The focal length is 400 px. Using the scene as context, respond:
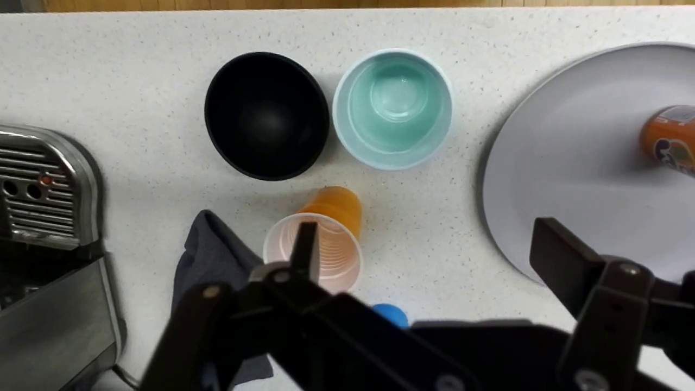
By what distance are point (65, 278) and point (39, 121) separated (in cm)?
19.4

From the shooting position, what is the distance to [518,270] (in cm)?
45.5

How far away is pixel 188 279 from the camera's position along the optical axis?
46.1cm

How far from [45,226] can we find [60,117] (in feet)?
0.440

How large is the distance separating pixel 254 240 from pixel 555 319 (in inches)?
14.87

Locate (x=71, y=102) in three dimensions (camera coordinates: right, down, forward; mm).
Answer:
(-333, -105, 471)

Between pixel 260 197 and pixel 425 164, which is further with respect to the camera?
pixel 260 197

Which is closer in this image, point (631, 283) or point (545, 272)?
point (631, 283)

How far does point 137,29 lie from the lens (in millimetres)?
429

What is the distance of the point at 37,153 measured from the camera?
0.451 m

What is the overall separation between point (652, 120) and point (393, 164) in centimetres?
26.0

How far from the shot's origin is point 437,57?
0.392 m

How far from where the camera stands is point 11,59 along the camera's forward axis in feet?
1.523

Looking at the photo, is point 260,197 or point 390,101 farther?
point 260,197

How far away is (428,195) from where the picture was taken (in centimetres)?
44.3

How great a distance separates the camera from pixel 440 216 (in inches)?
17.71

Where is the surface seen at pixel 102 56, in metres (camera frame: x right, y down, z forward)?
(-0.279, -0.151, 0.445)
